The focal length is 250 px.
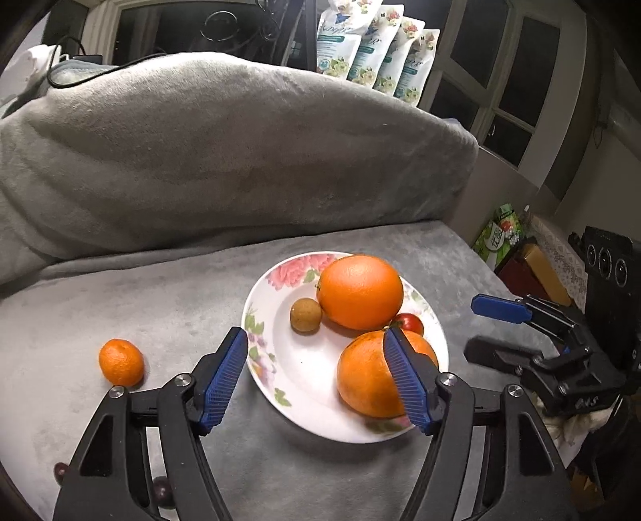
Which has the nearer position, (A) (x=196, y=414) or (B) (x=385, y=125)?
(A) (x=196, y=414)

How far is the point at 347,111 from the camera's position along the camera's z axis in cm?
21.6

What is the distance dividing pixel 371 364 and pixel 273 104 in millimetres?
213

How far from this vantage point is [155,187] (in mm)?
172

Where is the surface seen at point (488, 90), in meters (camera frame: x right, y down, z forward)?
(1.303, -1.320, 1.134)

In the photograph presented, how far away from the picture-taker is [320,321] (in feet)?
0.657

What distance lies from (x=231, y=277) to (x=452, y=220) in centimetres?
52.8

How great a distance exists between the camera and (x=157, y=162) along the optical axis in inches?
6.20

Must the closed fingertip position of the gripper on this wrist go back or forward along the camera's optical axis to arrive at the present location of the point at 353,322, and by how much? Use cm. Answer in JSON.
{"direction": "forward", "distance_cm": 6.2}

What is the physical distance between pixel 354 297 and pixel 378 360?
5.9 cm

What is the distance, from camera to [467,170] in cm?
38.1

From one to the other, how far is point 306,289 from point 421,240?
0.800ft

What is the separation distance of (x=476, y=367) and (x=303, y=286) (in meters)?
0.212

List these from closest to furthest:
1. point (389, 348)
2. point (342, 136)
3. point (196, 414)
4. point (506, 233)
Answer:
1. point (196, 414)
2. point (389, 348)
3. point (342, 136)
4. point (506, 233)

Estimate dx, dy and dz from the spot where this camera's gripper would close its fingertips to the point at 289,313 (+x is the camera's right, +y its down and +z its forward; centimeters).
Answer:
(-2.3, 0.6, 7.9)

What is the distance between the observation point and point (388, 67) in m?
0.358

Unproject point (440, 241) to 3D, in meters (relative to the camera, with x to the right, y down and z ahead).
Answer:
(0.220, -0.044, 0.394)

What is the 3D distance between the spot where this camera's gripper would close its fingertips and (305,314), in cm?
6.5

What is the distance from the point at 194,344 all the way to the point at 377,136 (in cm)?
28.8

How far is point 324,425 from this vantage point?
0.436 ft

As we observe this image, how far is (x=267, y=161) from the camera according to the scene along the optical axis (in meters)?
0.210

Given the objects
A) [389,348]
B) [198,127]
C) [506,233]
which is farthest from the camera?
[506,233]

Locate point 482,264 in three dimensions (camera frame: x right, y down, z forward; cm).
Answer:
(30.4, -0.3, 37.6)

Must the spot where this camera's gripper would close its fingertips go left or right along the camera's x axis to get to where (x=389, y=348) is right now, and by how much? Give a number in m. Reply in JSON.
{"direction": "right", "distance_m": 0.037}

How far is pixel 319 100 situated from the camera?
0.640 feet

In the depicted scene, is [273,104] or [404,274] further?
[404,274]

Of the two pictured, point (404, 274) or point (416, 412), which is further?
point (404, 274)
